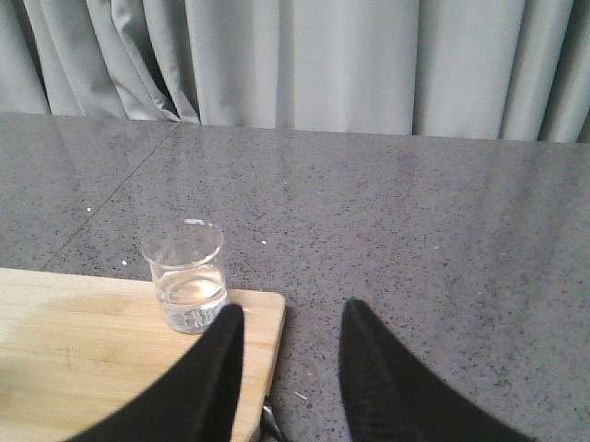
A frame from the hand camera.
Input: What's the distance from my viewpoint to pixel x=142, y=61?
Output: 58.8 cm
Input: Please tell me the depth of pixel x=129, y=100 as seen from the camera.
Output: 64.9 cm
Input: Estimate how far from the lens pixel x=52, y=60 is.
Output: 62.2 cm
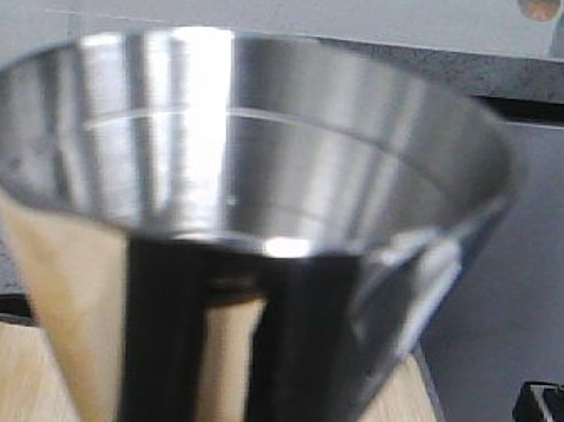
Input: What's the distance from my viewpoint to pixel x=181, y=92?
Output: 12.1 cm
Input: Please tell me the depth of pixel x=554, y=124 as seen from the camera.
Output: 82.0 cm
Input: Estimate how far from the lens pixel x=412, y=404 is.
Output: 30.0 cm
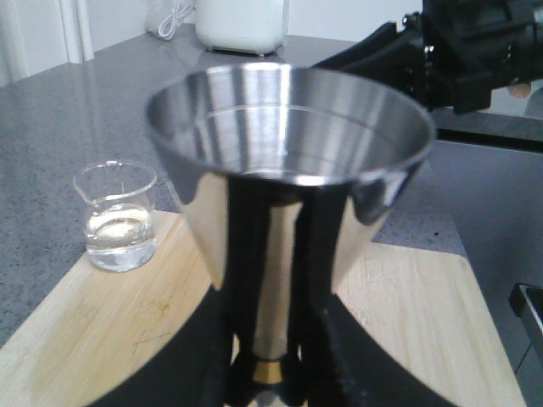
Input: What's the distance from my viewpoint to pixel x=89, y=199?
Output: 24.8 cm
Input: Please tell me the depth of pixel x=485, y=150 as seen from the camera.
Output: 77.2 cm
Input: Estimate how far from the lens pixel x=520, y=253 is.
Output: 85.5 cm
